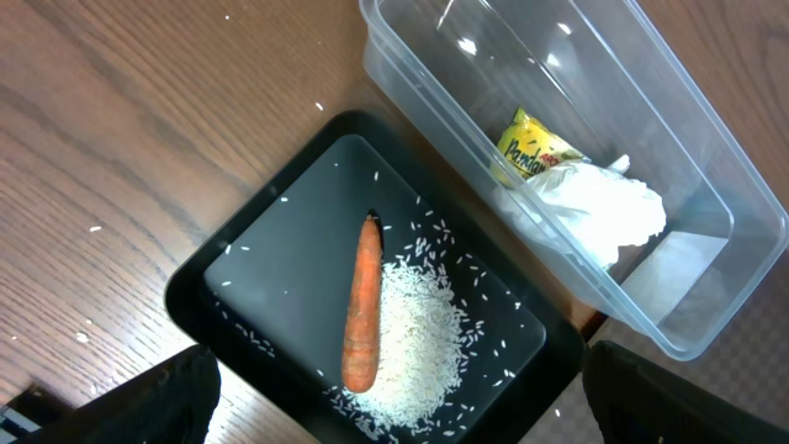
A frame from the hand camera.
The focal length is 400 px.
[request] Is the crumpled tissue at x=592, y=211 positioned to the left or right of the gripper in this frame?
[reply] right
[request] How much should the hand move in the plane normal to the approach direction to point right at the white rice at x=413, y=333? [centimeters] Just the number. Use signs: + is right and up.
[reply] 1.3, -15.1
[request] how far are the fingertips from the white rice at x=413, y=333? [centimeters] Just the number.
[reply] 23.6
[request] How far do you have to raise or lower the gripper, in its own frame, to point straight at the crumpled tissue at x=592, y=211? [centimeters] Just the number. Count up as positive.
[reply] -5.3
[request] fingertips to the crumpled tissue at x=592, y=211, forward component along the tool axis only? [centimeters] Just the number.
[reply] 20.4
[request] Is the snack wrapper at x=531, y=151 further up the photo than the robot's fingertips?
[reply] yes
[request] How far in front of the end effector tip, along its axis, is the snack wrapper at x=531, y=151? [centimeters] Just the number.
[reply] 24.8
